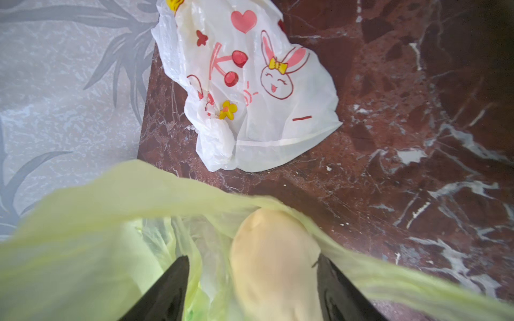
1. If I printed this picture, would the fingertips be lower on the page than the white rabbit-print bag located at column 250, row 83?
Yep.
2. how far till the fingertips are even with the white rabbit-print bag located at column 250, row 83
Still 20.1 cm.
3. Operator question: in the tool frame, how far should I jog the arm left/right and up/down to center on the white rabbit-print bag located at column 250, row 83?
It's 0.2 cm left and 6.7 cm up in the gripper's frame.
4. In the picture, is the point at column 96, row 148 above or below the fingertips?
In the picture, the point at column 96, row 148 is above the fingertips.
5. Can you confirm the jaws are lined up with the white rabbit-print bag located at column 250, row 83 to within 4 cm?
Nope
